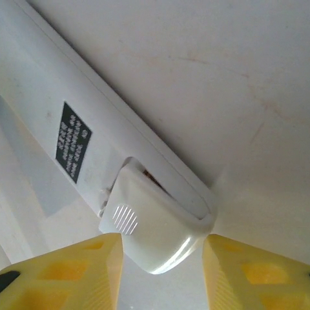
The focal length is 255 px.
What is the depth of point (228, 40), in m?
0.066
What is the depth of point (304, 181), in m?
0.068
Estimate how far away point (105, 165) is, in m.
0.093
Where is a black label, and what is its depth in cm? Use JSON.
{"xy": [73, 142], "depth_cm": 10.1}
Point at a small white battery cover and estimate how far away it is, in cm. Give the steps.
Pixel: (148, 223)
Opposite edges: (109, 197), (193, 250)
Span in the image = sqrt((193 - 109)**2 + (250 - 197)**2) = 99 px
Actual span ~ 3.7 cm
Depth = focal length * actual span / span in the image = 255 * 3.7 / 99 = 9.5 cm
